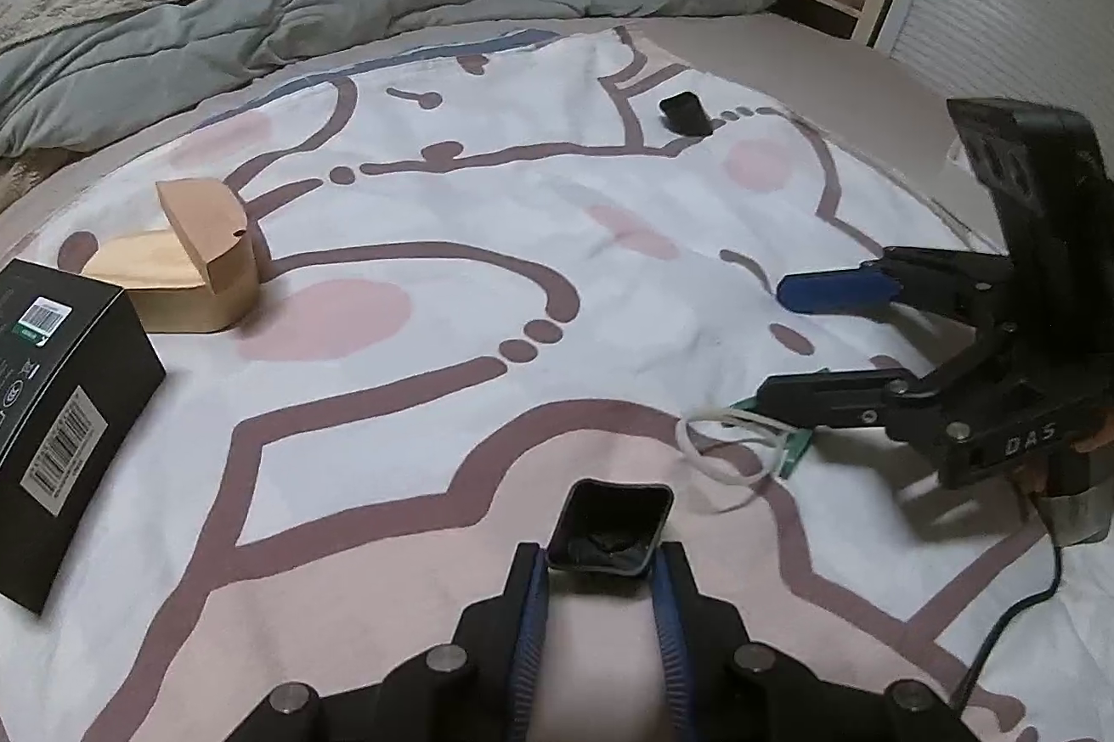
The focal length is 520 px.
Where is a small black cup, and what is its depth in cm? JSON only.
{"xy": [612, 529], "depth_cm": 13.3}
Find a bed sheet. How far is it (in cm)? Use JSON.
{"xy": [447, 388], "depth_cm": 15.7}
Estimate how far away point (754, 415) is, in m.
0.168
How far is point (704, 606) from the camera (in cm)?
9.3
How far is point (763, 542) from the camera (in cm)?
14.3
